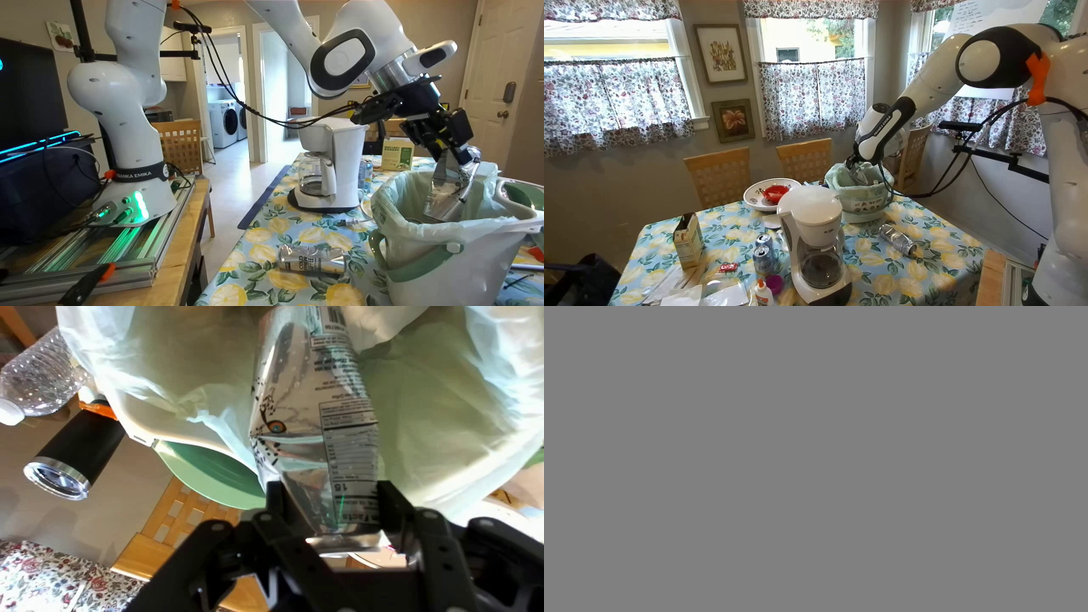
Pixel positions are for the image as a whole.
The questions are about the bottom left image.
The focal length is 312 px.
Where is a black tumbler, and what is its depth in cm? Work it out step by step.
Pixel: (77, 452)
Edge pixels: (49, 492), (98, 412)
Size in pixels = √((98 − 49)² + (492 − 412)²) = 94 px
Physical size ≈ 14.8 cm
Distance from the camera = focal length × physical size / size in pixels = 312 × 14.8 / 94 = 49.1 cm
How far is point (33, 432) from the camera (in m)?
1.371
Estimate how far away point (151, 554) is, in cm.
71.2
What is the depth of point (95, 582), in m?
1.152
